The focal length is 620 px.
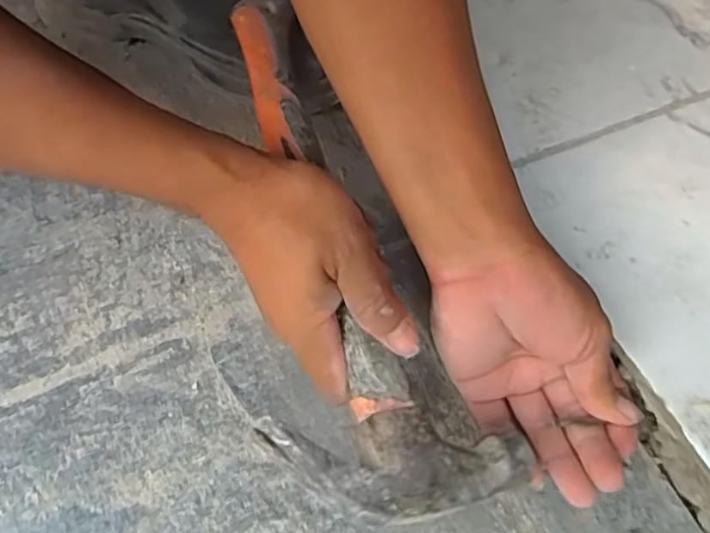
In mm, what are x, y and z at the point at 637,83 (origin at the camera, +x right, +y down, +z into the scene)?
(199, -131, 443)

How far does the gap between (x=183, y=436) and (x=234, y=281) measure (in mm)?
97

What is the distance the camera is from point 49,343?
1.179ft

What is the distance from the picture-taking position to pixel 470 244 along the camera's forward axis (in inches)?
12.13

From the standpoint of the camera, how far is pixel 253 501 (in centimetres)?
33.0

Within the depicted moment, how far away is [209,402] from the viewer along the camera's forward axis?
1.155ft

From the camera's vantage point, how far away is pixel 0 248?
15.13 inches

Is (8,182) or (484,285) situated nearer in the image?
(484,285)

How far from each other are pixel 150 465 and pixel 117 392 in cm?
4.6

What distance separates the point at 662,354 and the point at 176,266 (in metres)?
0.282

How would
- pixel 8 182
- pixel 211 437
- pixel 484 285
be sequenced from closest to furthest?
pixel 484 285 < pixel 211 437 < pixel 8 182

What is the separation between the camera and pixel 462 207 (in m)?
0.298

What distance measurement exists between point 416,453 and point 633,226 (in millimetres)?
202

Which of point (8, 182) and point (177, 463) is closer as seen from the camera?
point (177, 463)

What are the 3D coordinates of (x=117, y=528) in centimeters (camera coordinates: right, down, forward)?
(-12.0, 13.0, 31.8)

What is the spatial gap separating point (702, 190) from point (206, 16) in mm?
346

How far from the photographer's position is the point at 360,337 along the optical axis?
300 millimetres

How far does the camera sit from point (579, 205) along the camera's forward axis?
0.380 meters

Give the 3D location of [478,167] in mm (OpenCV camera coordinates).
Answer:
(58, -48, 295)

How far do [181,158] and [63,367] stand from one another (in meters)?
0.161

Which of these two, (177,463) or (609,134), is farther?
(609,134)

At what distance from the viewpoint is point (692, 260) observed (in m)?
0.370

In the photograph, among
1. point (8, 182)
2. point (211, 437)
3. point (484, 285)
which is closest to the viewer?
point (484, 285)
